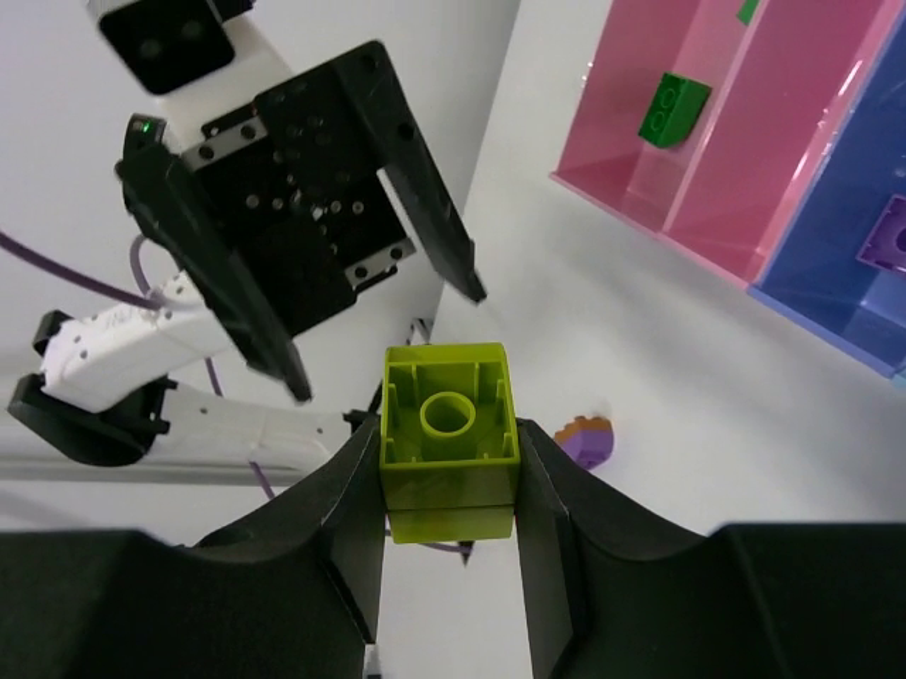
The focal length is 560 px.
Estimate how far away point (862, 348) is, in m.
0.205
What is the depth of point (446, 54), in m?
0.796
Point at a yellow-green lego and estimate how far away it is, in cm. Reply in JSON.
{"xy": [448, 420], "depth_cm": 14.0}
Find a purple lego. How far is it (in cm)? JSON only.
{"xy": [882, 253], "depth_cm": 25.0}
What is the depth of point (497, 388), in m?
0.138
